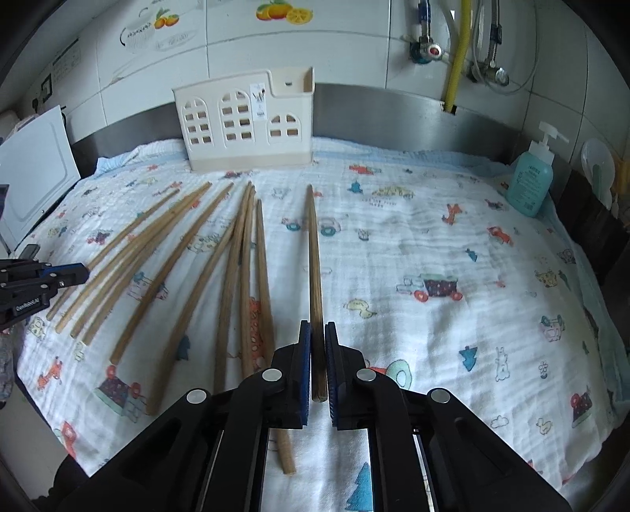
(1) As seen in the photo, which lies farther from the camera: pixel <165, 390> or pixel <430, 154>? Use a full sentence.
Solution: Comparing pixel <165, 390> with pixel <430, 154>, the object at greater depth is pixel <430, 154>.
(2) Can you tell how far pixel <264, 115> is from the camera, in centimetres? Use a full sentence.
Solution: From the lens, pixel <264, 115> is about 25.7 cm away.
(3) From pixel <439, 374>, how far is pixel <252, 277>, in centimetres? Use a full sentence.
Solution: The Euclidean distance from pixel <439, 374> to pixel <252, 277> measures 14.6 cm.
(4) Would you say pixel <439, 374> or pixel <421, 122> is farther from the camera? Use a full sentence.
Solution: Comparing how far pixel <439, 374> and pixel <421, 122> are from the camera, the farther is pixel <421, 122>.
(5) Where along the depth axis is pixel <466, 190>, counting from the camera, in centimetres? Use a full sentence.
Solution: From the viewpoint of this photo, pixel <466, 190> is 29.3 cm away.
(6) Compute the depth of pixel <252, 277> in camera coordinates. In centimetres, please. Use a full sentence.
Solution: The camera sees pixel <252, 277> at a depth of 17.8 cm.
